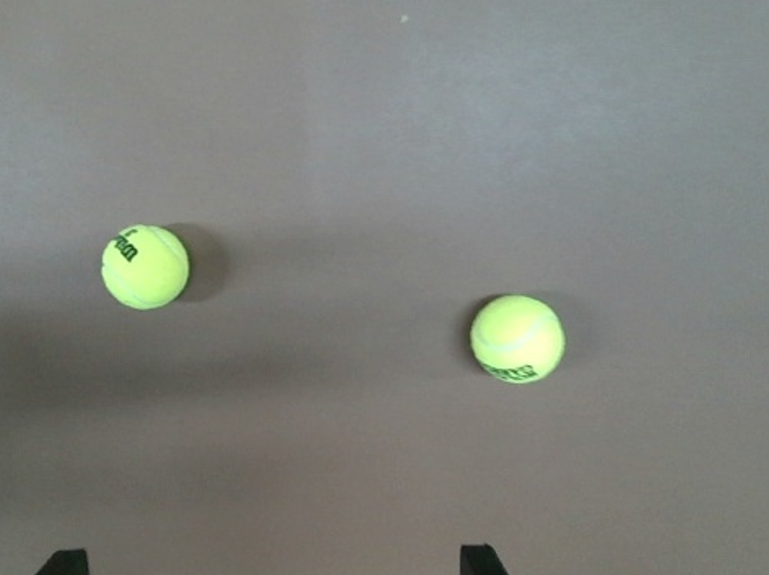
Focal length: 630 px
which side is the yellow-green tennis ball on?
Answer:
right
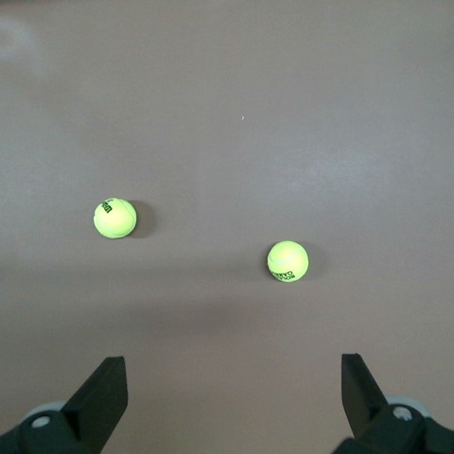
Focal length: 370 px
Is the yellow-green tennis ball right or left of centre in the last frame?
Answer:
left
